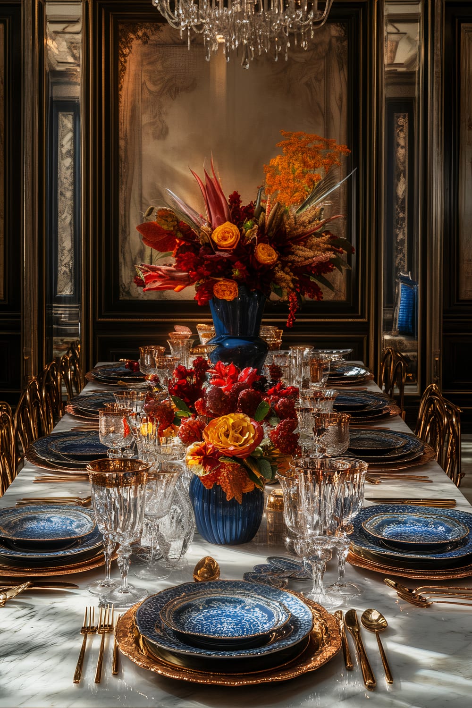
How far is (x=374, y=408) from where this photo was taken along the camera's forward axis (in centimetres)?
288

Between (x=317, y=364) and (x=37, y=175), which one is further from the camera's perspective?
(x=37, y=175)

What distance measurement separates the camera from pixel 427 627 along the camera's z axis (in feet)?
3.88

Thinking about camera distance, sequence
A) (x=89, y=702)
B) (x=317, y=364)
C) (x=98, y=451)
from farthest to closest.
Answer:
(x=317, y=364)
(x=98, y=451)
(x=89, y=702)

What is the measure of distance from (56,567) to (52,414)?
2270 mm

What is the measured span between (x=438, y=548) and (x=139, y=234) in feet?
14.6

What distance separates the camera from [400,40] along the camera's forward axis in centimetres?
566

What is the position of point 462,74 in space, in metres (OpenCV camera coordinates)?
(1.69, -2.08, 5.88)

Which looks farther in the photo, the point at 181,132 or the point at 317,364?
the point at 181,132

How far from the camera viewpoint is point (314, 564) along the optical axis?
128cm

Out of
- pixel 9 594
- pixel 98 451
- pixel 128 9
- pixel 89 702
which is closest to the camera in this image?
pixel 89 702

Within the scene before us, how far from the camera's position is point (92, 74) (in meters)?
5.59

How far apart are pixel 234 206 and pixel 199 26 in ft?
13.3

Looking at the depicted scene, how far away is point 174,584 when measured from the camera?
134 cm

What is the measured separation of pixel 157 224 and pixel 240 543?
1.06m

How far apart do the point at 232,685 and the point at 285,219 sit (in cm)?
152

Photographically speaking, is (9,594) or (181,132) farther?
(181,132)

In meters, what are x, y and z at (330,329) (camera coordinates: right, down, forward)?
(0.69, -0.18, 5.73)

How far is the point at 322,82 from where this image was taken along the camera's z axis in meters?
5.63

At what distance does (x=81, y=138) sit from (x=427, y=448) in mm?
4067

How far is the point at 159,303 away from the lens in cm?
570

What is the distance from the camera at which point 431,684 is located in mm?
1006

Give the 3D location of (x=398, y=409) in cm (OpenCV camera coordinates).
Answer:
(61, 21, 295)
